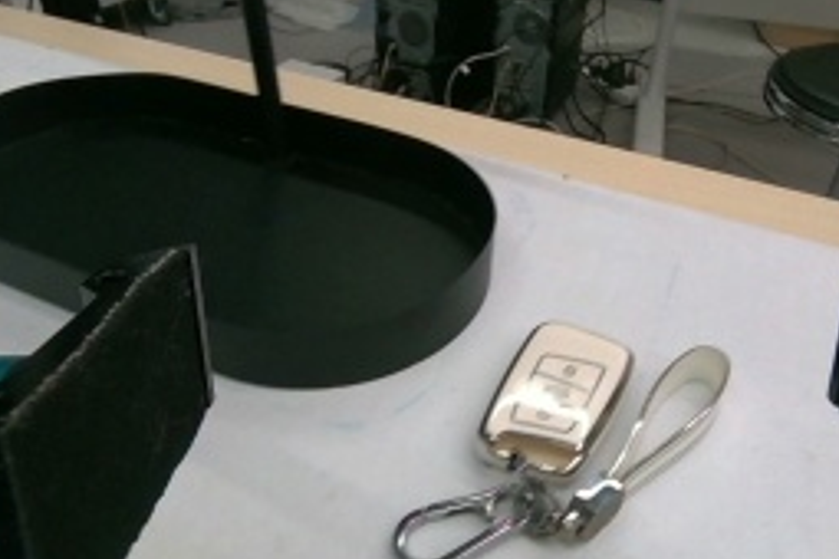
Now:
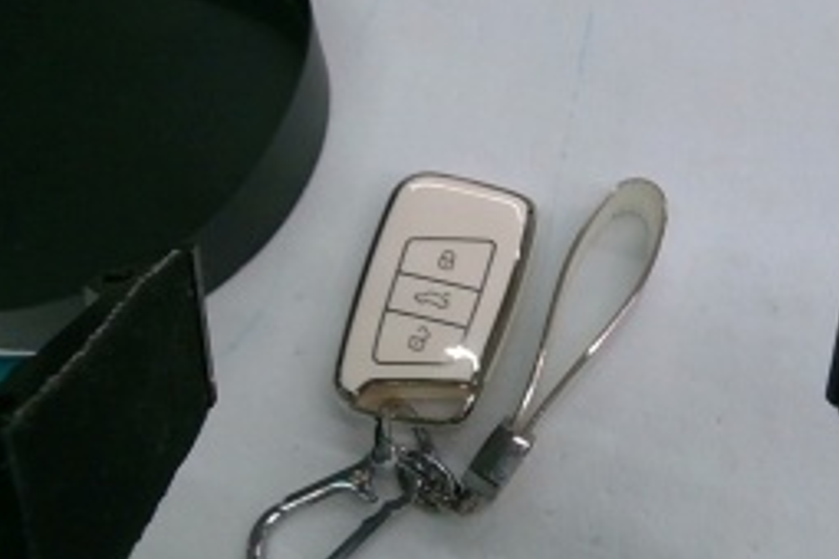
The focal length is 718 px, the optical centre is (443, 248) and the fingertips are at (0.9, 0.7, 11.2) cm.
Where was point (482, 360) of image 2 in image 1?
[589, 434]
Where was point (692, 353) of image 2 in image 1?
[746, 475]
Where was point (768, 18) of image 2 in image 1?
[806, 284]
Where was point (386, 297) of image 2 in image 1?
[523, 385]
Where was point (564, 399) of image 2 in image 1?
[645, 484]
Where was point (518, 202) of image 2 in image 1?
[622, 349]
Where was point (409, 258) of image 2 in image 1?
[542, 365]
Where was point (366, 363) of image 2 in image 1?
[504, 420]
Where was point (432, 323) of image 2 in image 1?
[555, 405]
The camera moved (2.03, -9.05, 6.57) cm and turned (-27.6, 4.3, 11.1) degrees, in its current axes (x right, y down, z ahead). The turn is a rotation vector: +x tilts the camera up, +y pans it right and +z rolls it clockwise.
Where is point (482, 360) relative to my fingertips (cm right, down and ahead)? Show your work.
Match in image 1: (589, 434)
Lens distortion: small
With the camera's turn undone = (589, 434) rotated by (27.6, -4.3, -11.1) degrees = (532, 57)
Parallax in y = 57 − 360 = -303 px
Pixels from centre = 57 − 248 = -191 px
Depth = (focal length × move down − pixels from centre × move ahead) / parallax = (718 × (-9.05) − (-191) × 6.57) / (-303) = (-6497.9 − (-1254.87)) / (-303) = -5243.03 / (-303) = 17.3 cm
Right of the camera = (x − centre x) × depth / focal length = (482 − 443) × 17.3 / 718 = 0.9 cm
Down from the camera = (y − centre y) × depth / focal length = (360 − 248) × 17.3 / 718 = 2.7 cm
Offset = (right, down, depth) − fingertips = (0.9, 2.7, 17.3) − (0.9, 0.7, 11.2) = (0.0, 2.0, 6.1) cm
Between the fingers? no
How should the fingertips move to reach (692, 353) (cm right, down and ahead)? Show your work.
Match in image 1: (746, 475)
Lens distortion: small
With the camera's turn undone = (746, 475) rotated by (27.6, -4.3, -11.1) degrees = (683, 66)
Parallax in y = 66 − 353 = -287 px
Pixels from centre = 66 − 248 = -182 px
Depth = (focal length × move down − pixels from centre × move ahead) / parallax = (718 × (-9.05) − (-182) × 6.57) / (-287) = (-6497.9 − (-1195.74)) / (-287) = -5302.16 / (-287) = 18.5 cm
Right of the camera = (x − centre x) × depth / focal length = (692 − 443) × 18.5 / 718 = 6.4 cm
Down from the camera = (y − centre y) × depth / focal length = (353 − 248) × 18.5 / 718 = 2.7 cm
Offset = (right, down, depth) − fingertips = (6.4, 2.7, 18.5) − (0.9, 0.7, 11.2) = (5.5, 2.0, 7.3) cm
Between the fingers? no
